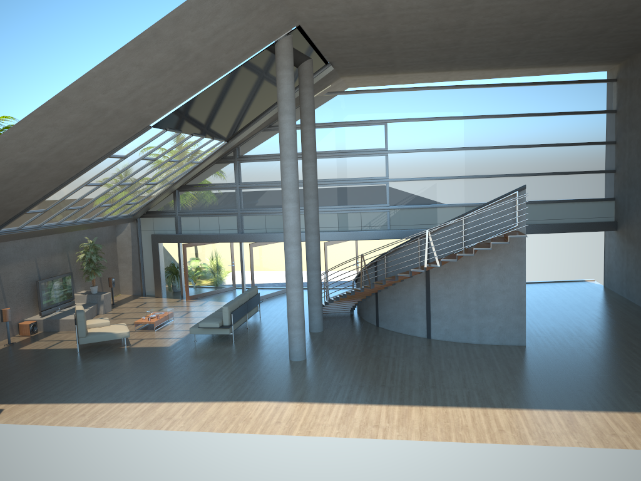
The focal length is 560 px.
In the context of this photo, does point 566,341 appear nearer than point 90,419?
No

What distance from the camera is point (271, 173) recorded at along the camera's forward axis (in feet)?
60.2

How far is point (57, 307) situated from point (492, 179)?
1394 centimetres

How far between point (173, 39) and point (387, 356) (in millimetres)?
7703

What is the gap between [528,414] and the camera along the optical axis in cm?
898

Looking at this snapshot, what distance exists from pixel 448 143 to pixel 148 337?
35.1 ft

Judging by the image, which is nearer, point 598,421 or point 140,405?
point 598,421

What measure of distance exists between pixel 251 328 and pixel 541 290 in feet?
32.5

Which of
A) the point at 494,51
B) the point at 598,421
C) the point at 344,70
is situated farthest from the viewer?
the point at 344,70

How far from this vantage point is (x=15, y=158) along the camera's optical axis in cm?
998

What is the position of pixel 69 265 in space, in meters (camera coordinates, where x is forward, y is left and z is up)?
(17.80, 8.04, -0.81)

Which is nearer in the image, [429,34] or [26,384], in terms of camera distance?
[26,384]

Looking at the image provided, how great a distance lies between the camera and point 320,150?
17939 mm

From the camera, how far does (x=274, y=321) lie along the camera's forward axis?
51.7 ft

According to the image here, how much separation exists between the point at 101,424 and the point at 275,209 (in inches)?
405

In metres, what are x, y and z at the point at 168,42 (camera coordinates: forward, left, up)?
(9.04, 2.48, 3.21)

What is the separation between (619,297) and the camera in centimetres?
1710

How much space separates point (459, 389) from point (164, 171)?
34.2 feet

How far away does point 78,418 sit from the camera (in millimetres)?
9567

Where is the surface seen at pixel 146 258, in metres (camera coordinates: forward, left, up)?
(20.23, 6.33, -0.65)

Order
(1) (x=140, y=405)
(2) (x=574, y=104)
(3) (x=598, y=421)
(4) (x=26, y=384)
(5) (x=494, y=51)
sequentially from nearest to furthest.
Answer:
(3) (x=598, y=421) → (1) (x=140, y=405) → (4) (x=26, y=384) → (5) (x=494, y=51) → (2) (x=574, y=104)

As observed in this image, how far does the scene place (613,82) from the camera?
17.6 m

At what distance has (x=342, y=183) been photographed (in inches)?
706
